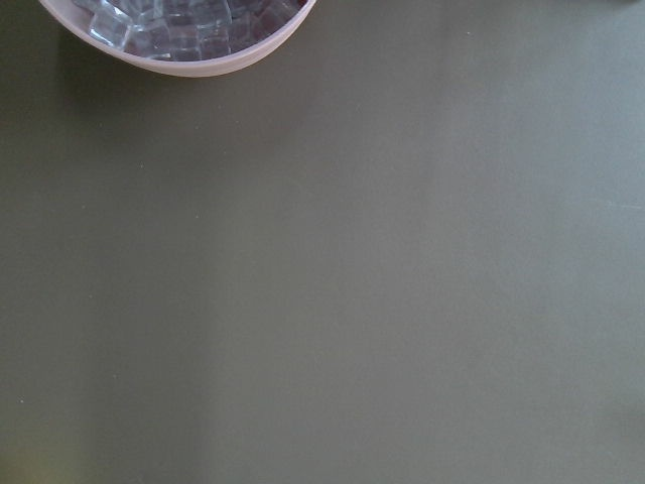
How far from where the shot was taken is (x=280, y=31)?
274 mm

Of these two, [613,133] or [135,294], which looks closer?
[135,294]

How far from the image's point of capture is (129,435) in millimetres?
363

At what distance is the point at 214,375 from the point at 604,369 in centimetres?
32.6

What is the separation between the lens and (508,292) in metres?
0.387

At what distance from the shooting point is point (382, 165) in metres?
0.378

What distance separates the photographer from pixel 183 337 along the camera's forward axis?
366mm

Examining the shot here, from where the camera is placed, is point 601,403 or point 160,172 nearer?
point 160,172

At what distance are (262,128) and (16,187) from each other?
0.193 m

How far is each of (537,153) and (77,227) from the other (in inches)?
14.75

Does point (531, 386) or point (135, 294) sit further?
point (531, 386)

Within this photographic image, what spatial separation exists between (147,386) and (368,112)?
0.279 meters

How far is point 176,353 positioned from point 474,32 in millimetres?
353

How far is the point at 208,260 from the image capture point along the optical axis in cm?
36.7

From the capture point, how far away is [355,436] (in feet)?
1.239

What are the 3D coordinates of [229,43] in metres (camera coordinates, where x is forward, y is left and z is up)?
(0.318, 0.064, 0.134)

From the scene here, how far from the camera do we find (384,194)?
378 millimetres

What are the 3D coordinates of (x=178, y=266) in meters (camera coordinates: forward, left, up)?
(0.365, 0.113, -0.021)

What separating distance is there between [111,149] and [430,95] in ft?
0.844

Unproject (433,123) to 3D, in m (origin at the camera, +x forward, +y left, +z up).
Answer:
(0.381, -0.090, 0.096)

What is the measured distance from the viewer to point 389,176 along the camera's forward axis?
0.378 meters
